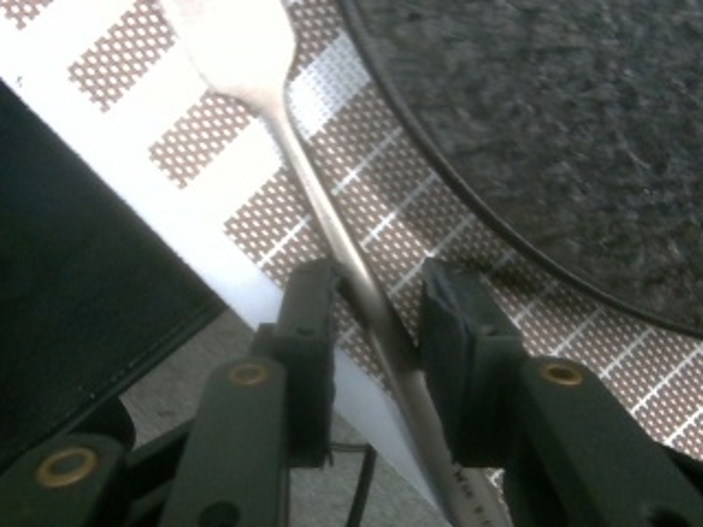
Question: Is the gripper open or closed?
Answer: The gripper is open, with a gap between its two fingers.

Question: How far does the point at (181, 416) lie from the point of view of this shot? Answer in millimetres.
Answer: I'd estimate 711 millimetres.

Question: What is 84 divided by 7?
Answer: 84 divided by 7 is 12.

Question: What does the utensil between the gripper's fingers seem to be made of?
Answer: It seems to be made of shiny, silver-coloured metal.

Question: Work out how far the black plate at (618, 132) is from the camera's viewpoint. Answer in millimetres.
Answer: Estimated at 97 millimetres.

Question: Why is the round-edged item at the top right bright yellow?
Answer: It isn't yellow; it's a dark, speckled black or grey.

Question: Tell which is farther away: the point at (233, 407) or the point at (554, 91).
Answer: The point at (554, 91) is the farther one.

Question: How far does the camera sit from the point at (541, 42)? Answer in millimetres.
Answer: It's about 93 millimetres away.

